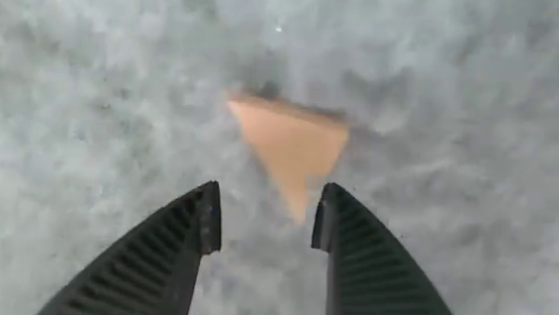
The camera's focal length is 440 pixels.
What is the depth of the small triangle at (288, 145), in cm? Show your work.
True size ≈ 2.5 cm
Edge pixels: (262, 162), (333, 118)
Size in the image = √((333 − 262)² + (162 − 118)²) = 84 px
Distance = focal length × true size / size in the image = 440 × 2.5 / 84 = 13.1 cm
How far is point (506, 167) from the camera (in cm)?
13.4
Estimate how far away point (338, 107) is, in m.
0.128
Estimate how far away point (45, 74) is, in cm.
12.5
